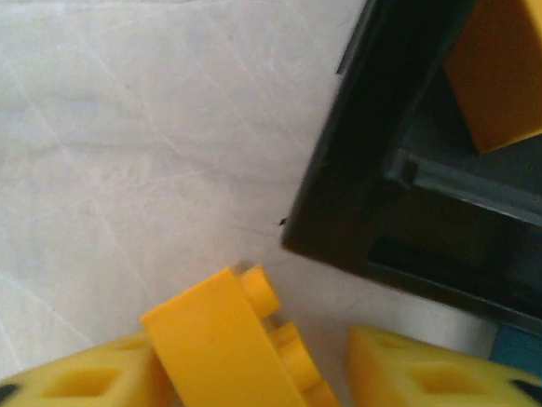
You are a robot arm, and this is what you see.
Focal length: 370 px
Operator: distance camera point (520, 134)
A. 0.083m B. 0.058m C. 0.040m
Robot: A.
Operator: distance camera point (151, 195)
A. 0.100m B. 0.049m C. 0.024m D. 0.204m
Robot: A.
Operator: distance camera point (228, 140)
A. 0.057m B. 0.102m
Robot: B.
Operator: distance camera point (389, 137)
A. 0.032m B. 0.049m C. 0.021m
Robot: B.
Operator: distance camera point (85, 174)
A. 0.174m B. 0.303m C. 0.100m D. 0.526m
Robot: C.
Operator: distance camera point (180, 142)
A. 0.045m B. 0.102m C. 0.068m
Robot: B.
